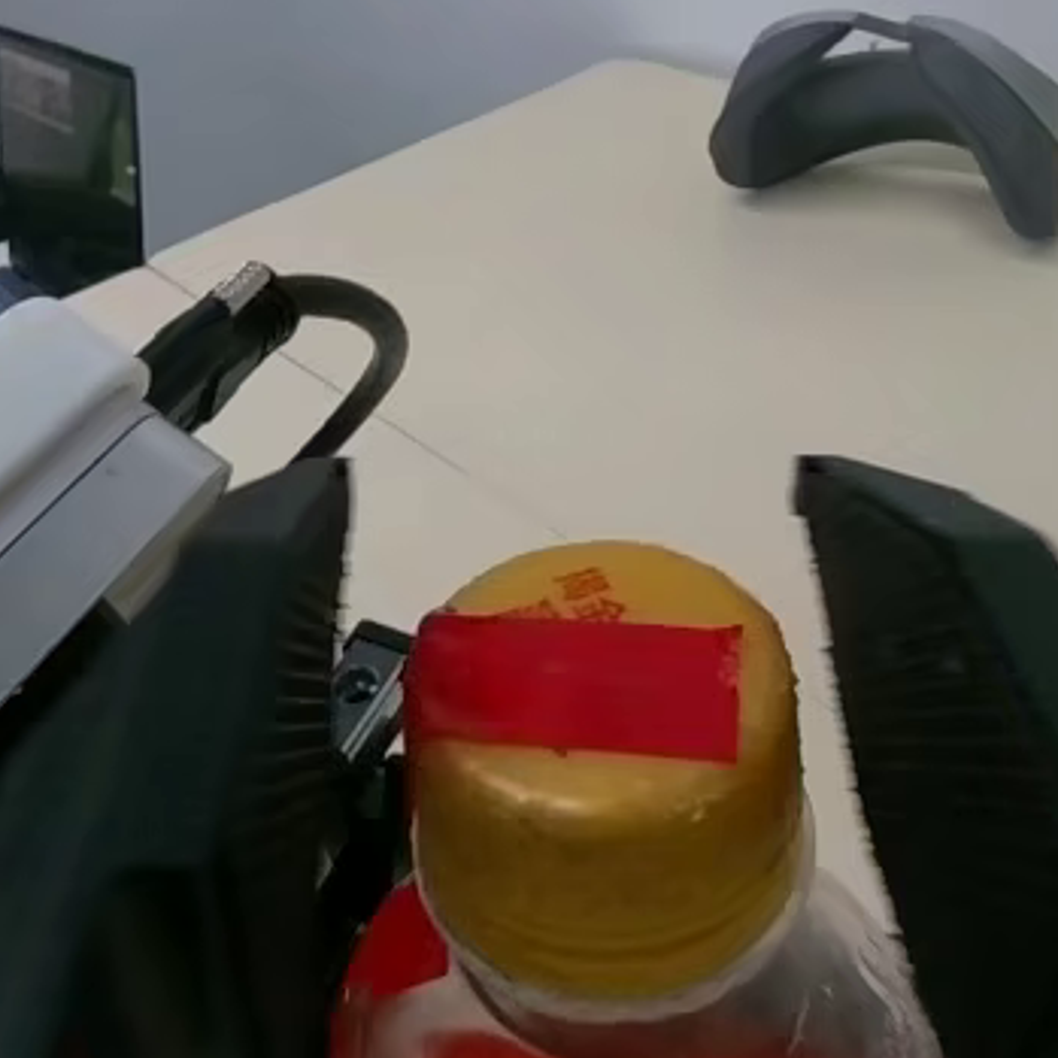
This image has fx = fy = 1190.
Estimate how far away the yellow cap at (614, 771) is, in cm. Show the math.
True size ~ 2.6 cm
Opposite edges: (413, 771), (798, 771)
Size in pixels = 798 - 413 = 385 px
Depth = focal length * true size / size in pixels = 1190 * 2.6 / 385 = 8.0 cm
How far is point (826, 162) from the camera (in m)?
0.596
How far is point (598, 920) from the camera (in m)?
0.075
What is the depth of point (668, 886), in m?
0.075
